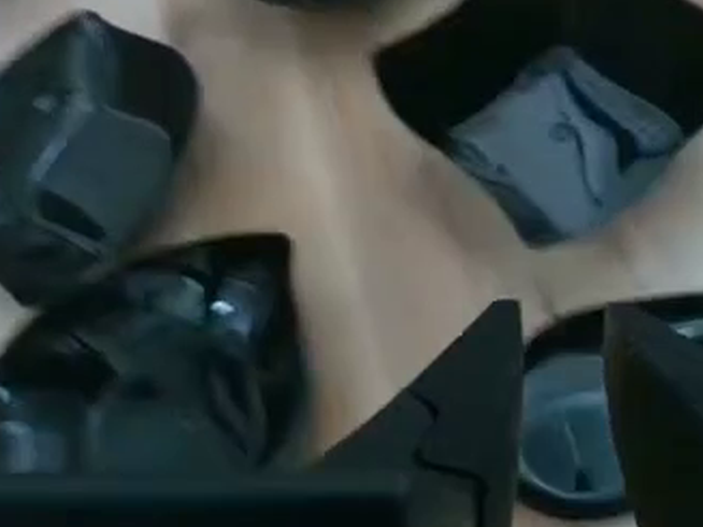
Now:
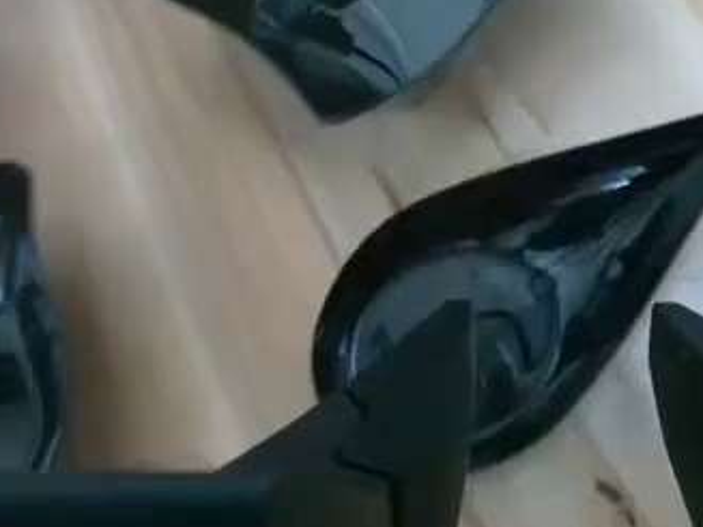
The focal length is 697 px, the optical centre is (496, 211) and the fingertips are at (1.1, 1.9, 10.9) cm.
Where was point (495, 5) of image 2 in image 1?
[653, 179]
